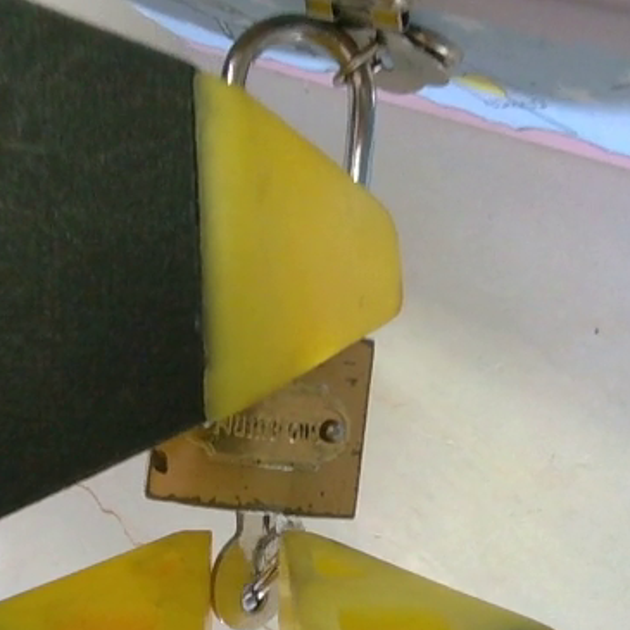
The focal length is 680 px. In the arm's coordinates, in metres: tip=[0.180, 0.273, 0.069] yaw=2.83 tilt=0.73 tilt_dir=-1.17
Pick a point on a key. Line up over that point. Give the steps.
Key: pixel (242, 580)
Going straight down, the gripper lands at: (259, 558)
Offset right in the image ≈ -0.002 m
Offset up in the image ≈ -0.003 m
Image right, in the arm's axes = (cos(yaw), sin(yaw)) = (cos(2.83), sin(2.83)) = (-0.952, 0.307)
Image up, in the arm's axes = (-sin(yaw), cos(yaw)) = (-0.307, -0.952)
Move = offset right × image right + offset up × image up = -0.002 × (-0.952, 0.307) + (-0.003) × (-0.307, -0.952) = (0.003, 0.002) m
New position = tip + move = (0.180, 0.273) + (0.003, 0.002) = (0.183, 0.275) m
Distance to move = √(0.003² + 0.002²) = 0.004 m
Lined up before moving (within 0.02 m)? 0.004 < 0.02, so yes
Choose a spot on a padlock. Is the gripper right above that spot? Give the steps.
Padlock: pixel (278, 442)
Going straight down, the gripper lands at: (259, 558)
Offset right in the image ≈ 0.005 m
Offset up in the image ≈ 0.017 m
Image right, in the arm's axes = (cos(yaw), sin(yaw)) = (cos(2.83), sin(2.83)) = (-0.952, 0.307)
Image up, in the arm's axes = (-sin(yaw), cos(yaw)) = (-0.307, -0.952)
Move = offset right × image right + offset up × image up = 0.005 × (-0.952, 0.307) + 0.017 × (-0.307, -0.952) = (-0.010, -0.015) m
New position = tip + move = (0.180, 0.273) + (-0.010, -0.015) = (0.170, 0.258) m
Distance to move = √((-0.010)² + (-0.015)²) = 0.018 m
Lined up (within 0.02 m)? 0.018 < 0.02, so yes
